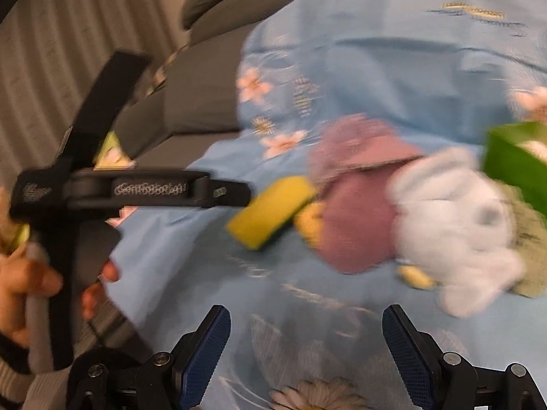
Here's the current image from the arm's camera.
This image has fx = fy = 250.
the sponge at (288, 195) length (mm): 97
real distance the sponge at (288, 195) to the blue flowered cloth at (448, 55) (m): 0.334
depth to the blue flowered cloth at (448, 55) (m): 0.259
